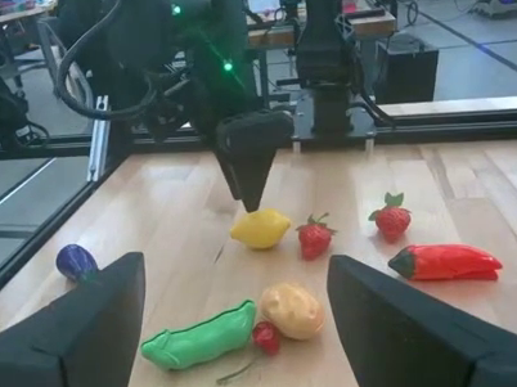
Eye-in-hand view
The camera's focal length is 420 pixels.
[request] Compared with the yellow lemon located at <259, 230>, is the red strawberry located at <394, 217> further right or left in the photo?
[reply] Right.
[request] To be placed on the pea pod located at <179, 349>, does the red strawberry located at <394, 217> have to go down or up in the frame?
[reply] Down.
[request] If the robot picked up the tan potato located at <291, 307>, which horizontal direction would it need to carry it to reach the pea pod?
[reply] Left.
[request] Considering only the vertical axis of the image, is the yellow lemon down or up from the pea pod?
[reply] Up.
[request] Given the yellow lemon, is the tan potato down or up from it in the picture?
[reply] Down.
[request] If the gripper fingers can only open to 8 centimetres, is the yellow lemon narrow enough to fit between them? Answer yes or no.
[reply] Yes.
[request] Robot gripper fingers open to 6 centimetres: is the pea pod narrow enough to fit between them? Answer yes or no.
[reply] Yes.
